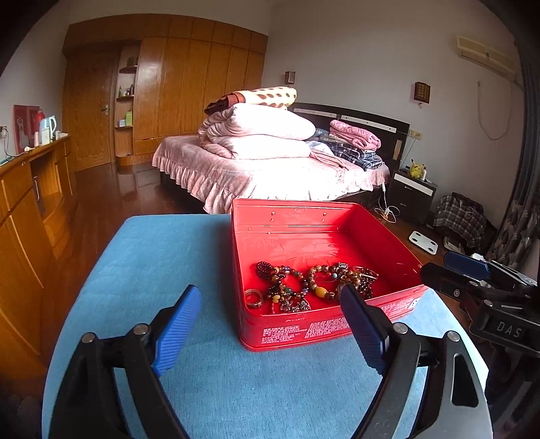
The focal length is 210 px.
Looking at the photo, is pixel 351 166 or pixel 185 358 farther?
pixel 351 166

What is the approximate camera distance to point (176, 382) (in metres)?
0.141

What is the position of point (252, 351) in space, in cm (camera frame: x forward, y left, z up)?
(18.5, 1.8, -12.3)

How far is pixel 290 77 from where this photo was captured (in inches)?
107.48

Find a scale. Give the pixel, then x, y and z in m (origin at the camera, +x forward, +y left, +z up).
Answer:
(424, 242), at (1.482, -1.379, -0.112)

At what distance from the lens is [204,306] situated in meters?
0.228

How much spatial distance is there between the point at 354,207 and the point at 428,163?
7.349 feet

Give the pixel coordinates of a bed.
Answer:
(270, 169)

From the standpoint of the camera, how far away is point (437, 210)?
165.1cm

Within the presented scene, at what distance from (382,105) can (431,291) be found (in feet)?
8.458

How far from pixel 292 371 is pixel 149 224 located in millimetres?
352

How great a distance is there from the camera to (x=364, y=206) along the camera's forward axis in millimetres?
1834

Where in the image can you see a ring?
(253, 298)

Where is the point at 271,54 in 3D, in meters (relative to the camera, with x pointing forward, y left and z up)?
(2.850, -0.029, 3.269)

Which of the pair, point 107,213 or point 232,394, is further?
point 107,213

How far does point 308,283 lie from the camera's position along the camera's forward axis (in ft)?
0.900

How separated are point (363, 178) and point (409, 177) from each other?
63.5 centimetres

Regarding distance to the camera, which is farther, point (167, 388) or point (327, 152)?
point (327, 152)

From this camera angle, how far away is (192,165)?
1.269 m

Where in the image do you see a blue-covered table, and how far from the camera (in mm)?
(168, 263), 278 mm

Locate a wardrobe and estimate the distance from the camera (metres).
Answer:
(188, 84), 2.500 metres

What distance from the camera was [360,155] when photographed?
5.107 feet

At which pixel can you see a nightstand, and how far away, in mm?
(410,196), 1740 mm
